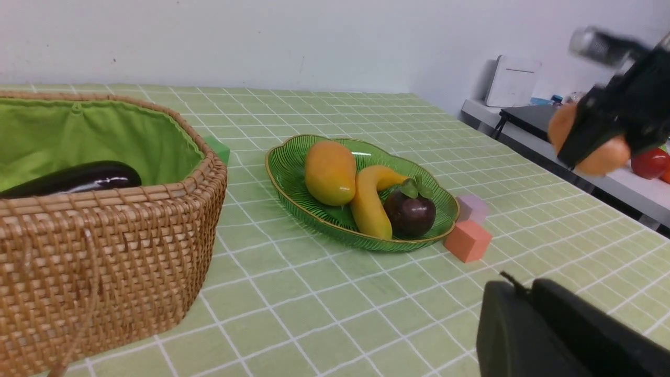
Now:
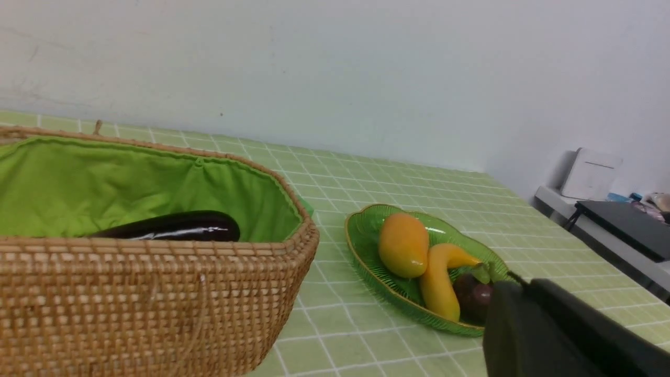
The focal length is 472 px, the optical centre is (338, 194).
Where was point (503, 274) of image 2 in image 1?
[432, 188]
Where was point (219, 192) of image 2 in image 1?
[109, 140]
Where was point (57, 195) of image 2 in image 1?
out of view
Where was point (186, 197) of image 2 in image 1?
[71, 150]
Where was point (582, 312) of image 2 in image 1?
on the gripper
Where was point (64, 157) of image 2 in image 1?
out of view
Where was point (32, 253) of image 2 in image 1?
out of view
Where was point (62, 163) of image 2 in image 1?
out of view
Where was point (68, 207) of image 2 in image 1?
out of view
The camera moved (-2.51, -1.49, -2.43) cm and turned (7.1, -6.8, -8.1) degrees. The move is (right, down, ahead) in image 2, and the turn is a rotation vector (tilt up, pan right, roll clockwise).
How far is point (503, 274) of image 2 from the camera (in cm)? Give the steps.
In image 1: (432, 188)
Lens distortion: small
With the camera's turn undone = (432, 188) rotated by (-7.1, 6.8, 8.1) degrees = (489, 265)
Parallax in x = 489 − 503 = -14 px
Pixels from centre = 489 − 338 = 151 px
Depth = (focal length × move right − pixels from centre × move ahead) ÷ parallax = (472 × (-2.51) − 151 × (-2.43)) ÷ (-14) = (-1184.72 − (-366.93)) ÷ (-14) = -817.79 ÷ (-14) = 58.4 cm
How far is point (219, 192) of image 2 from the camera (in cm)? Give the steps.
In image 1: (109, 140)
Lens distortion: small
With the camera's turn undone = (109, 140) rotated by (-7.1, 6.8, 8.1) degrees = (182, 174)
Parallax in x = 182 − 219 = -37 px
Pixels from centre = 182 − 338 = -156 px
Depth = (focal length × move right − pixels from centre × move ahead) ÷ parallax = (472 × (-2.51) − (-156) × (-2.43)) ÷ (-37) = (-1184.72 − 379.08) ÷ (-37) = -1563.8 ÷ (-37) = 42.3 cm
